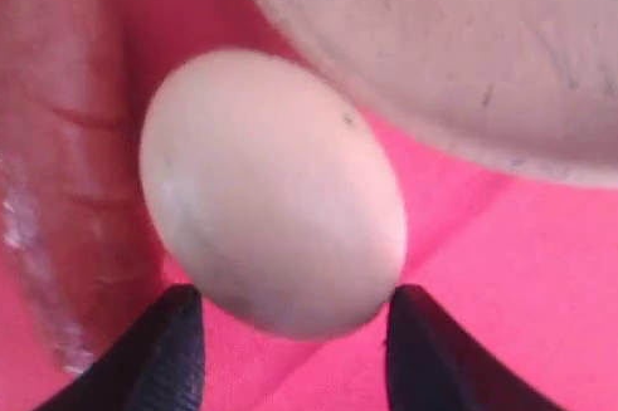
sideways move needed to align with the plate at (483, 20) in m? Roughly is fine. Return JSON. Count right as positive.
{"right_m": 0.03}
How far am I from the sausage at (49, 184), measured at the fingertips in m? Roughly is fine. Return JSON.
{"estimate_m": 0.06}
how far away is the egg at (271, 196) from the camera in this shot
Measure in m. Roughly is fine. Return JSON.
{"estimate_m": 0.10}
How big a vertical shift, in the gripper's own frame, aims the gripper at the egg at (271, 196) in m? Roughly is fine. Return JSON. Use signs: + is up.
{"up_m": 0.03}
